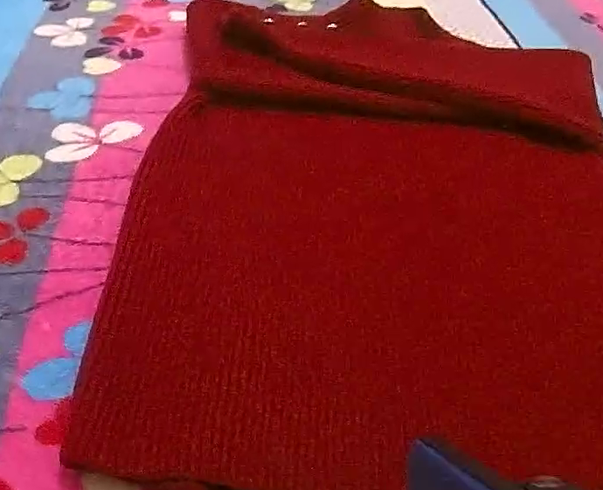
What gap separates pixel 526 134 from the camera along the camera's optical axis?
619 mm

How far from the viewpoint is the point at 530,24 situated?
2.973 feet

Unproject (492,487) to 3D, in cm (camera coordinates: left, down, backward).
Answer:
(-3.5, 4.1, -10.5)

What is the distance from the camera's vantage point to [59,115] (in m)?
0.547

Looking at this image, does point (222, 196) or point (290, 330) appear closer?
point (290, 330)

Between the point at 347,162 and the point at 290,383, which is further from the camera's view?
the point at 347,162

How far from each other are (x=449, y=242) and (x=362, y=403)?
168 millimetres

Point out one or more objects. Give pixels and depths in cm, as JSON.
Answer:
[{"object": "bed", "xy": [10, 134], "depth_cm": 51.8}, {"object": "sweater", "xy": [393, 266], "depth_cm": 46.1}]

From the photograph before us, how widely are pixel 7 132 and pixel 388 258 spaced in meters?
0.336

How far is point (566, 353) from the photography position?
432 millimetres

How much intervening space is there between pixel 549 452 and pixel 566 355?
0.081 m

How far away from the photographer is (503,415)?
15.31 inches

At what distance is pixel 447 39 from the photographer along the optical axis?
74.3 cm

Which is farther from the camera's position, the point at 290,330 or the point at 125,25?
the point at 125,25

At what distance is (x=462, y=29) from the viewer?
32.69 inches

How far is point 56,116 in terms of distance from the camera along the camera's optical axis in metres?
0.546

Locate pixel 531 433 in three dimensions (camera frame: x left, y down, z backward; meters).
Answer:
(-0.149, 0.115, -0.382)

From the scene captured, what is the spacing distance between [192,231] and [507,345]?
0.231m
